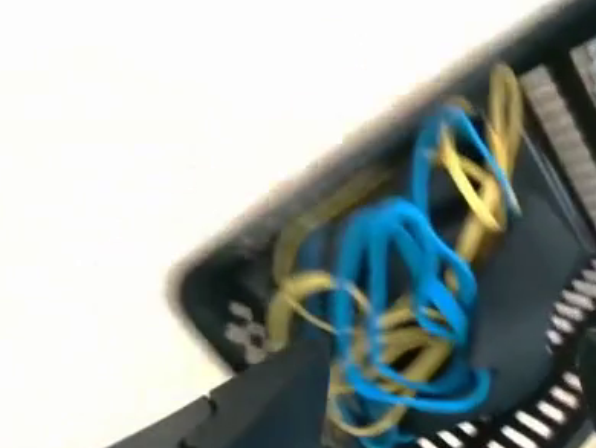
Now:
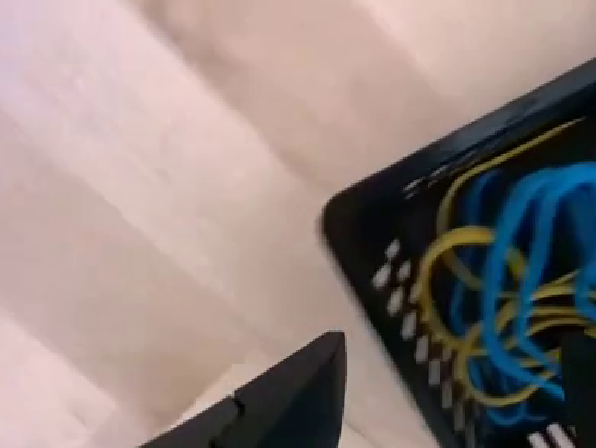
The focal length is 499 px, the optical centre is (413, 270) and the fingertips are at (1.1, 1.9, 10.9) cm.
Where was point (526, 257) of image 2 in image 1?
[366, 291]
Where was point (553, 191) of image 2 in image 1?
[381, 229]
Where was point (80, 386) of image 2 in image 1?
out of view
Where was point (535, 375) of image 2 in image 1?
[399, 397]
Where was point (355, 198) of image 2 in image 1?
[198, 261]
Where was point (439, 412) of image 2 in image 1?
out of view
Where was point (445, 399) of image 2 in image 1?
[323, 438]
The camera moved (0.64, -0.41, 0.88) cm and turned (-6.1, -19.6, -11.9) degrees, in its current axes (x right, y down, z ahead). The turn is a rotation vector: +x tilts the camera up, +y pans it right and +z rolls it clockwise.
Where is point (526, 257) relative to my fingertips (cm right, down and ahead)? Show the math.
In image 1: (366, 291)
Lens distortion: small
With the camera's turn undone = (366, 291) rotated by (6.1, 19.6, 11.9) degrees = (541, 245)
Parallax in x = 541 - 526 = 15 px
Pixels from centre = 541 - 413 = 128 px
Depth = (focal length · move right - pixels from centre · move ahead) / parallax = (499 · 0.64 - 128 · 0.88) / 15 = (319.36 - 112.64) / 15 = 206.72 / 15 = 13.8 cm
Right of the camera = (x - centre x) · depth / focal length = (526 - 413) · 13.8 / 499 = 3.1 cm
Down from the camera = (y - centre y) · depth / focal length = (257 - 270) · 13.8 / 499 = -0.4 cm
From the fingertips = (right, down, depth) - fingertips = (3.1, -0.4, 13.8) - (1.1, 1.9, 10.9) = (2.0, -2.3, 2.9) cm
Between the fingers? no
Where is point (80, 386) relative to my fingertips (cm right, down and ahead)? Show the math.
In image 1: out of view, so can't triangulate
Estimated depth ≈ 15.8 cm
Right of the camera ≈ -10.7 cm
Down from the camera ≈ 3.7 cm
From the fingertips = (right, down, depth) - fingertips = (-10.7, 3.7, 15.8) - (1.1, 1.9, 10.9) = (-11.8, 1.8, 4.9) cm
Between the fingers? no
